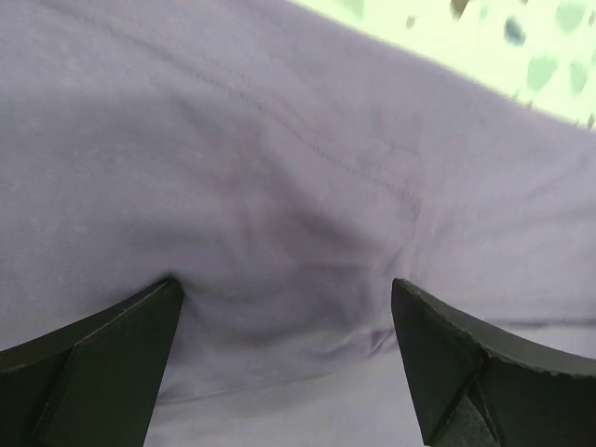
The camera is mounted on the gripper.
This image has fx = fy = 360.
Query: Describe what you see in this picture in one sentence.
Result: Two dark gripper fingers reach over a greyish-purple piece of fabric with a fold and a seam, and a pale green surface with darker spots shows in the top right corner.
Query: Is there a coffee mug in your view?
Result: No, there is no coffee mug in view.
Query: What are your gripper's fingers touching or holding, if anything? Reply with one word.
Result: Fabric
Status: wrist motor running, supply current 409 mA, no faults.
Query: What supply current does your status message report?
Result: The reported supply current is 409 mA.
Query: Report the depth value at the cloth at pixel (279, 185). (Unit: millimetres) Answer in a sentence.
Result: It's roughly 157 millimeters from the lens.
